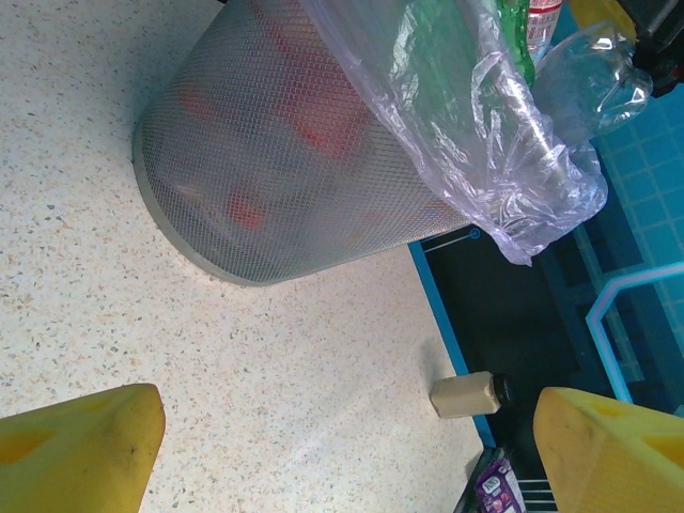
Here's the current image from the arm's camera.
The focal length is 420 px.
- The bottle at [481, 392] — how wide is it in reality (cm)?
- 5.2 centimetres
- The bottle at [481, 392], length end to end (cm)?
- 10.7 centimetres
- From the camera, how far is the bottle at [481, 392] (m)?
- 0.542 metres
